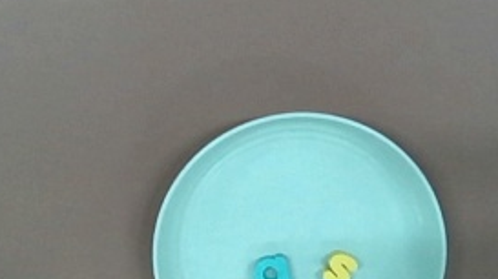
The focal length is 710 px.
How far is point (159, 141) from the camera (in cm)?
49.0
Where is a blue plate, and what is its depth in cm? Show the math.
Location: (303, 186)
Edges: (154, 252), (446, 252)
Apparent size = 446 - 154 = 292 px
Physical size ≈ 19.8 cm
Distance from the camera = focal length · physical size / apparent size = 710 · 19.8 / 292 = 48.1 cm
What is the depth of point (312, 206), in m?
0.494
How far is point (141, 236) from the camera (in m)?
0.502
